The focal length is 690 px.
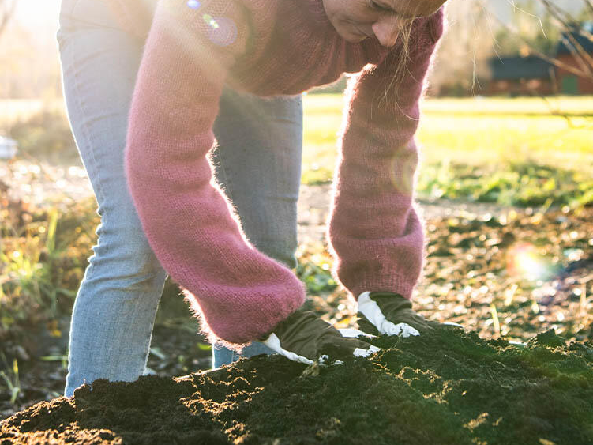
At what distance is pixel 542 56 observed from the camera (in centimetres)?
369

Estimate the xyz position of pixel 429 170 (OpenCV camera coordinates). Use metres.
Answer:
(1.35, -0.53, 7.03)

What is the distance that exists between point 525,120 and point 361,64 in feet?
43.9

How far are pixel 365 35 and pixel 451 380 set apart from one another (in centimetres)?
76

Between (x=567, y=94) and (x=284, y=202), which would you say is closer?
(x=284, y=202)

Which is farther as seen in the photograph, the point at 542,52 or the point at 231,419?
the point at 542,52

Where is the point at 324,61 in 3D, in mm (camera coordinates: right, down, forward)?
(67, -379, 1631)

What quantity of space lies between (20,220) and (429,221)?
272cm

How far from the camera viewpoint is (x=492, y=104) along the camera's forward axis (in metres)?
24.5

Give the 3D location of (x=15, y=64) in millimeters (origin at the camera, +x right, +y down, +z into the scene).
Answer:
(-7085, -3980, 17231)

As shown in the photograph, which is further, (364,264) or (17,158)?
(17,158)

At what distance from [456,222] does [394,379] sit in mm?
3466

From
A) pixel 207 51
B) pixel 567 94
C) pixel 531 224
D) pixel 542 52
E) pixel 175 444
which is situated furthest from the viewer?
pixel 567 94

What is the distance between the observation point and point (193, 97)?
4.62 ft

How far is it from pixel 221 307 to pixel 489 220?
3.50 m

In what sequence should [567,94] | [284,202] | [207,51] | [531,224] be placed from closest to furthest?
[207,51] → [284,202] → [531,224] → [567,94]

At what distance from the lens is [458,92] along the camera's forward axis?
121 feet

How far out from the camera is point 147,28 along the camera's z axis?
174cm

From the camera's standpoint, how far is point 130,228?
1.60 meters

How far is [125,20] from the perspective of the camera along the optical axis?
1.72 m

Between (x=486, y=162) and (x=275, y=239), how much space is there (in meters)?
5.98

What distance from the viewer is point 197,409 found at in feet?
4.50

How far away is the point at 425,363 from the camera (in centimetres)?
152
